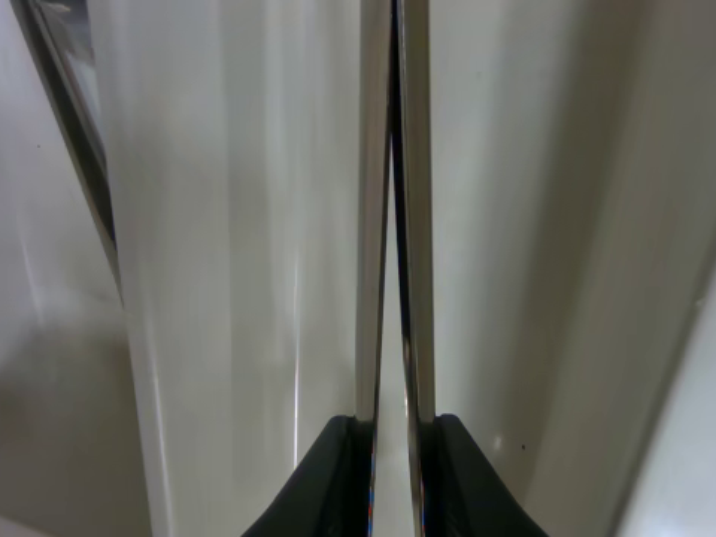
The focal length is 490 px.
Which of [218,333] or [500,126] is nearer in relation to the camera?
[500,126]

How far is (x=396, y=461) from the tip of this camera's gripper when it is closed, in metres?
0.06

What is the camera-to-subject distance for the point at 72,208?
0.16 meters

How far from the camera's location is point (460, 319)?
0.13 m

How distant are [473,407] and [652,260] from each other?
0.06 m

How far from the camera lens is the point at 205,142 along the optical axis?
0.452 feet

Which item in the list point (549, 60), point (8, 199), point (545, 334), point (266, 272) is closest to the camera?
point (549, 60)

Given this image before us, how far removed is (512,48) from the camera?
4.01 inches

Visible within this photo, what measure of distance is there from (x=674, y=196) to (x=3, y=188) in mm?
196

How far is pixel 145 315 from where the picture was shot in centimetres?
16.8

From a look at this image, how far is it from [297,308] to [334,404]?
0.03 meters

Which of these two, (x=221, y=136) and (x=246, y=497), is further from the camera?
(x=246, y=497)

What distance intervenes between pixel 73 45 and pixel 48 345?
0.354 ft

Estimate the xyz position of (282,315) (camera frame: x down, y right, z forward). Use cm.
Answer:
(1.4, -2.2, 14.9)

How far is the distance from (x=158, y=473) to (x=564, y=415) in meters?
0.15

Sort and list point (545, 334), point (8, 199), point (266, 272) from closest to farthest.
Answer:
point (545, 334) → point (266, 272) → point (8, 199)

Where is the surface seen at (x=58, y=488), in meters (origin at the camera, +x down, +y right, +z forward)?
(0.073, -0.099, 0.169)

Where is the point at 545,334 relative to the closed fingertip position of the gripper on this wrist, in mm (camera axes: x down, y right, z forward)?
(-17, 41, 26)

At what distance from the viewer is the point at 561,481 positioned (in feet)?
0.44

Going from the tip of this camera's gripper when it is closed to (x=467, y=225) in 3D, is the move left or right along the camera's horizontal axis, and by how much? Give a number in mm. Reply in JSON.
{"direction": "right", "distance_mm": 20}

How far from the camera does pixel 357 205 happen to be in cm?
12.7

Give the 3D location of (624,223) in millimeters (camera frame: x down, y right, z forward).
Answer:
(-10, 60, 105)

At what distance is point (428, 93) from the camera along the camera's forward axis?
0.11m

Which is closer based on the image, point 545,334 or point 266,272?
point 545,334

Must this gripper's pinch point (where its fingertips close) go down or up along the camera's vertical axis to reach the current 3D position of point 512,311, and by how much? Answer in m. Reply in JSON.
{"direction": "up", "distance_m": 0.023}

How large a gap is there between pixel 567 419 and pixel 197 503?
0.14 metres

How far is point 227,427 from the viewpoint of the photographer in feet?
0.57
